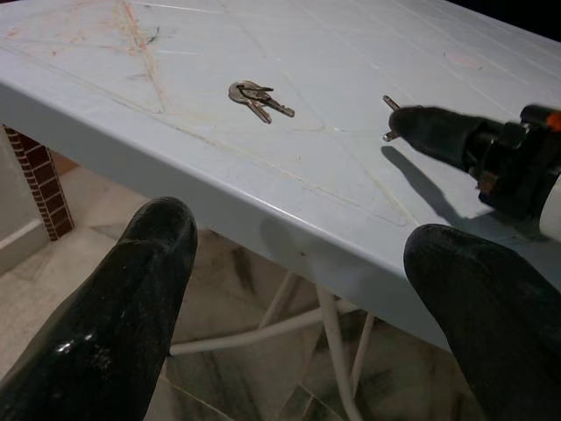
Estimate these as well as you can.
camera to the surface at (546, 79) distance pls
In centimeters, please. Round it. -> 49 centimeters.
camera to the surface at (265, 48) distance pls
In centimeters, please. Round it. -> 34 centimeters.
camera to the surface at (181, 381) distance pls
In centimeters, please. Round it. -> 80 centimeters.
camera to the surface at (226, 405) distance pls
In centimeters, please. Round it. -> 78 centimeters.
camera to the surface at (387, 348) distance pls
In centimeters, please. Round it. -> 91 centimeters.
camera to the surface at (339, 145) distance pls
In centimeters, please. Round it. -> 25 centimeters.
